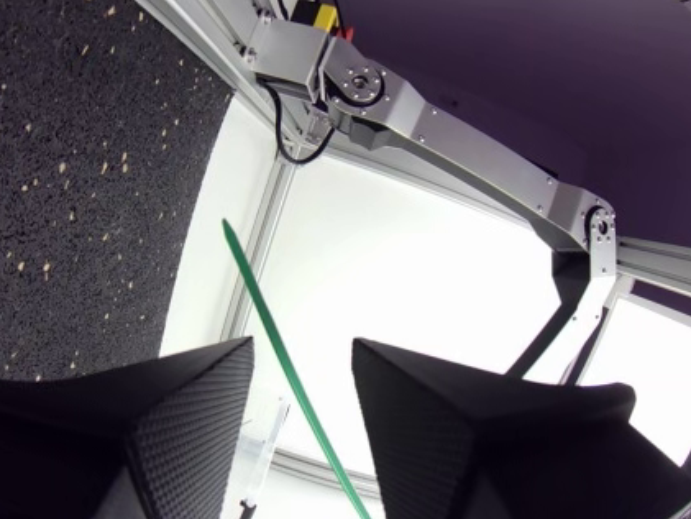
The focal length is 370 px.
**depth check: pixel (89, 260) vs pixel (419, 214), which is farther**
pixel (419, 214)

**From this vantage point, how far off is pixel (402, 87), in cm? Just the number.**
29.7

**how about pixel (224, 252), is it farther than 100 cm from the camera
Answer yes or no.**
No

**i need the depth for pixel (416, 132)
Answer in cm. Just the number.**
31.0

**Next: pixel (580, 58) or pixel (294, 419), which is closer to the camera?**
pixel (294, 419)

